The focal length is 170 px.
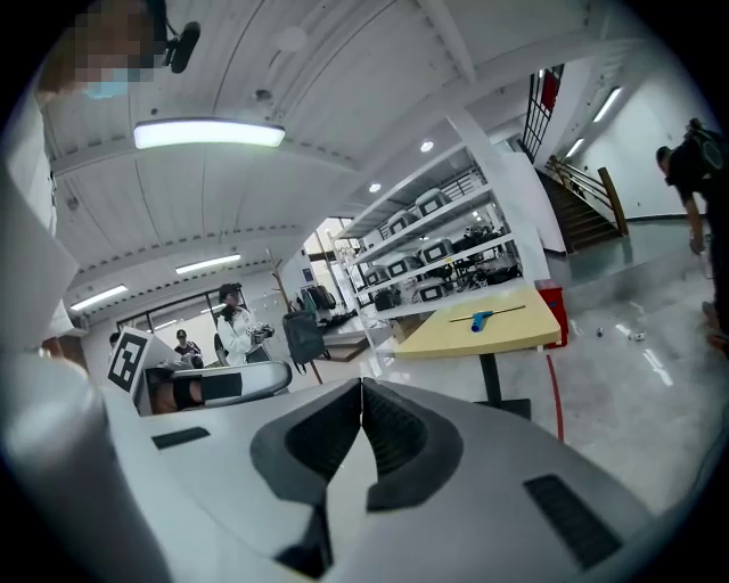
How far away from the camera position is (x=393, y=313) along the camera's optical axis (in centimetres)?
205.3

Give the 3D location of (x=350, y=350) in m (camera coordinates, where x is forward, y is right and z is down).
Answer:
(3.119, -0.252, 1.002)

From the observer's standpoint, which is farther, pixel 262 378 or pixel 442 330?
pixel 442 330

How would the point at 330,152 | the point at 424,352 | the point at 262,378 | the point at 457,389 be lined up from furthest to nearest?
the point at 330,152 → the point at 457,389 → the point at 424,352 → the point at 262,378

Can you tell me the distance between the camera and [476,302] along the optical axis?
89.7 centimetres

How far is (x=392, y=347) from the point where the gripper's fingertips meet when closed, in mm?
2255

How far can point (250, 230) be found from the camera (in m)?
2.79

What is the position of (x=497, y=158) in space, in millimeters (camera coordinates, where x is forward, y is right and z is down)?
(1160, 1296, -1339)

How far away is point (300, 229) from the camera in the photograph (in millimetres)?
3590

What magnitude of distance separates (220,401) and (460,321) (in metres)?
0.86

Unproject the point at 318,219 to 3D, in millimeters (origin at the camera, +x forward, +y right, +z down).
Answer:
(3216, -907, -1540)

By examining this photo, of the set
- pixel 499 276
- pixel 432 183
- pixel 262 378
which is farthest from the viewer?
pixel 432 183

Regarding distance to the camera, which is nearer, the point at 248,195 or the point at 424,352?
the point at 424,352

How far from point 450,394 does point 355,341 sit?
2.22 meters

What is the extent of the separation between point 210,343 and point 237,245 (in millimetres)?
2437

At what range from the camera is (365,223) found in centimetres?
218.9

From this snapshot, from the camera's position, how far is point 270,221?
2.87 m

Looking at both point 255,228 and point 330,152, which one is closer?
point 330,152

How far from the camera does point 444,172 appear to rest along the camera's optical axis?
1467 mm

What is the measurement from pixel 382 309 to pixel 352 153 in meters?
2.31

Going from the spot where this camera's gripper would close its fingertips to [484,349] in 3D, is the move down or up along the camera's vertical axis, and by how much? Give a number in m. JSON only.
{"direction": "down", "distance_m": 0.112}

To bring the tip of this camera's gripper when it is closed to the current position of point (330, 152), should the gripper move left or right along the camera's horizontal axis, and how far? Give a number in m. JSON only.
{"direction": "left", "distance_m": 0.433}

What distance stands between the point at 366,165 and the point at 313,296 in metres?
3.91

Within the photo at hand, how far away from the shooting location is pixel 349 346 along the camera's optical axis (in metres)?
3.26

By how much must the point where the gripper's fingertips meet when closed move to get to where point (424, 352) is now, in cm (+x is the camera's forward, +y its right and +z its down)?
(52.0, 23.9, 16.3)

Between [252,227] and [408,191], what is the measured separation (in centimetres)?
275.8

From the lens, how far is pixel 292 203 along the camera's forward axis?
265.7cm
